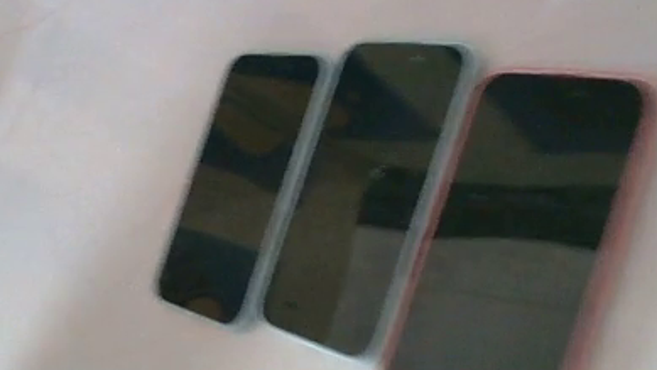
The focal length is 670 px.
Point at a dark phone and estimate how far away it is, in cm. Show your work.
Pixel: (394, 103)
Opposite edges: (317, 342), (416, 44)
Apparent size = sqrt((416 - 317)^2 + (342 - 44)^2) = 314 px
Actual size ≈ 14.7 cm
Depth = focal length * actual size / apparent size = 670 * 14.7 / 314 = 31.4 cm
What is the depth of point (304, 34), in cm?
36.7
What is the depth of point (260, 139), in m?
0.352
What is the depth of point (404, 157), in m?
0.299
